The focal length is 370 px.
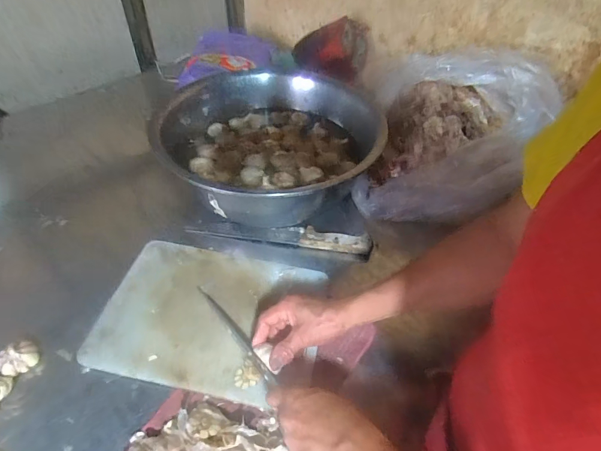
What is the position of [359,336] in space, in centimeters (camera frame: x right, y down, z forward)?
(9.1, 17.2, 56.4)

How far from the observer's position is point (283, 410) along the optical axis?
0.43 metres

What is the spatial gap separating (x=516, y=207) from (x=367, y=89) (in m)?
0.48

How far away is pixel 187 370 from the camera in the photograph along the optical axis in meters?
0.53

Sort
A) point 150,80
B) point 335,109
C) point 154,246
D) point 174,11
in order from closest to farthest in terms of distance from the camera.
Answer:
1. point 154,246
2. point 335,109
3. point 150,80
4. point 174,11

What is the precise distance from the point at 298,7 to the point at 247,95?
56.8 cm

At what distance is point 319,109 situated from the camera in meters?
0.87

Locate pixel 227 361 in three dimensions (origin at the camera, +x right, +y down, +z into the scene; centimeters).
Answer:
(-10.5, 19.7, 53.0)

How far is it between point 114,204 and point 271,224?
13.50 inches

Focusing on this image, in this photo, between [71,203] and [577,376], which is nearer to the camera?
[577,376]

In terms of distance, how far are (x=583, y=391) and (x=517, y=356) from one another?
62 millimetres

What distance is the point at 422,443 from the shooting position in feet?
1.57

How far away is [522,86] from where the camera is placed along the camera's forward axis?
0.74 m

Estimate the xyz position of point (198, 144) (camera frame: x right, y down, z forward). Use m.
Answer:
(-0.221, -0.176, 0.792)

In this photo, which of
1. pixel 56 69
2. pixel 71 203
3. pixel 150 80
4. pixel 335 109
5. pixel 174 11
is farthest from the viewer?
pixel 174 11

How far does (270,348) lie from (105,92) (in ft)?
3.01

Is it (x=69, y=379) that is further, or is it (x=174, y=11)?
(x=174, y=11)

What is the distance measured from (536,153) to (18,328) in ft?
2.46

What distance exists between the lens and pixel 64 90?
1.11 meters

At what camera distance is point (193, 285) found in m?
0.61

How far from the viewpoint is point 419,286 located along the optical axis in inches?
17.89

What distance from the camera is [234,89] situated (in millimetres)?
858

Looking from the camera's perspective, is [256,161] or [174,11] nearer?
[256,161]
